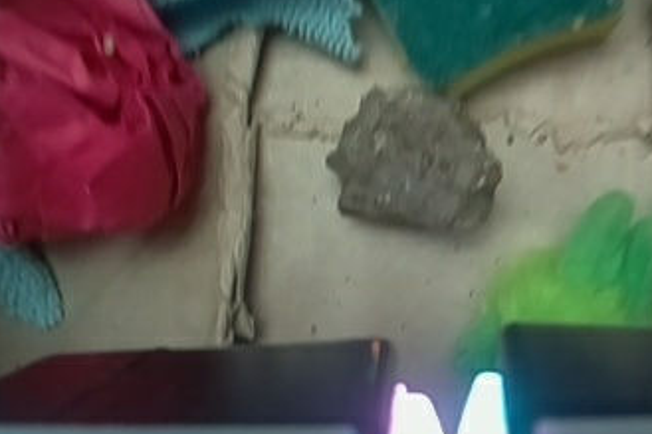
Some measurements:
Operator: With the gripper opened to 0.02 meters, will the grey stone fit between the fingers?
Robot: No.
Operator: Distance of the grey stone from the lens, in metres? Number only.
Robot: 0.147
